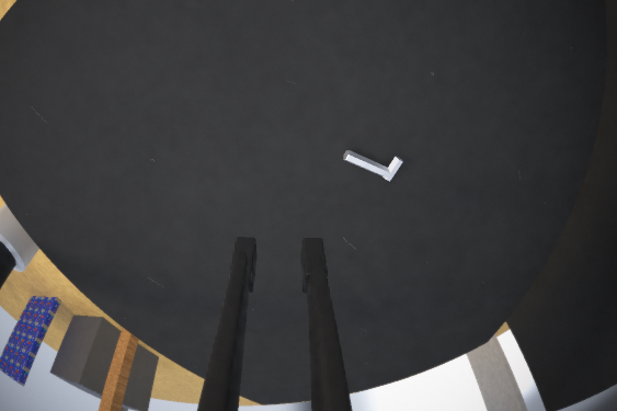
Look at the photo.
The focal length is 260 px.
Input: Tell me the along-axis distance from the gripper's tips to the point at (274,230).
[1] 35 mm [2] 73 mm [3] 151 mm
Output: 2
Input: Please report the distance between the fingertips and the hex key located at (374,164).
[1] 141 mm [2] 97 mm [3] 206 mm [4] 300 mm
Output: 2
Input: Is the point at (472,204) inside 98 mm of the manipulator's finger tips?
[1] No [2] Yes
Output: 1
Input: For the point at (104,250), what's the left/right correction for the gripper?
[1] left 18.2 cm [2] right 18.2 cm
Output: 1
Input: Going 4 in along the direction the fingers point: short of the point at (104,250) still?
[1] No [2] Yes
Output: 1
